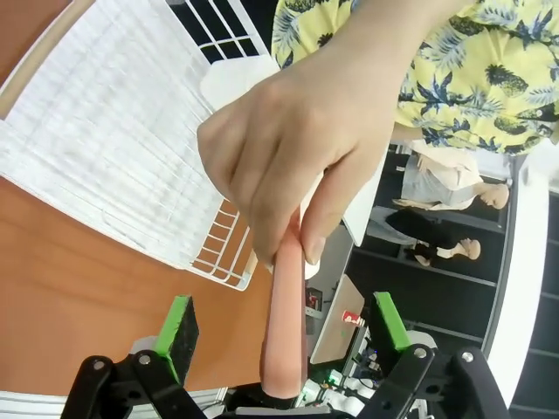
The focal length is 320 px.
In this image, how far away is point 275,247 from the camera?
18.6 cm

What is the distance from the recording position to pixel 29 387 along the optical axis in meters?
0.292

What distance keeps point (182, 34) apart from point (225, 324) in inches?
24.35

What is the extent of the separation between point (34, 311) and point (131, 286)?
16.9 centimetres

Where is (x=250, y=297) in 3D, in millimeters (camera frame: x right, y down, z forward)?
(-73, 213, 799)

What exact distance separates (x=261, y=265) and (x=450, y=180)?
1.642 metres

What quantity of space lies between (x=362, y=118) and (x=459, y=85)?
1.456 ft

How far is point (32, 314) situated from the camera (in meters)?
0.303

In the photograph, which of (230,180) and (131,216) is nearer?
(230,180)

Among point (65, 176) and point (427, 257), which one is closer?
point (65, 176)

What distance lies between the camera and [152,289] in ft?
1.627

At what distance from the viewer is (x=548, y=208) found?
3.794m

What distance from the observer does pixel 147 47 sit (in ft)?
1.245

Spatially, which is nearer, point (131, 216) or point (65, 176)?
point (65, 176)

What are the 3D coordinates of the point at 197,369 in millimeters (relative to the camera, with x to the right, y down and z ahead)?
(-184, 354, 650)

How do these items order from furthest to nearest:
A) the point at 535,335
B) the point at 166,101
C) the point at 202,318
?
the point at 535,335 > the point at 202,318 > the point at 166,101

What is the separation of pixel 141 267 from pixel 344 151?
405 millimetres

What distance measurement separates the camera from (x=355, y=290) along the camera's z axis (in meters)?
2.296

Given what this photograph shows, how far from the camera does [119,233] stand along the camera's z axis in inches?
16.41

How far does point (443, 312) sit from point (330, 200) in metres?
4.804

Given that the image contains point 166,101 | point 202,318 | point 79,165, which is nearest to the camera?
point 79,165

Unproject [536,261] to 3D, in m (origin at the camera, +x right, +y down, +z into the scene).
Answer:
(3.947, 0.711, 3.656)

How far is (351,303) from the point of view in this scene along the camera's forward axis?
7.534 feet
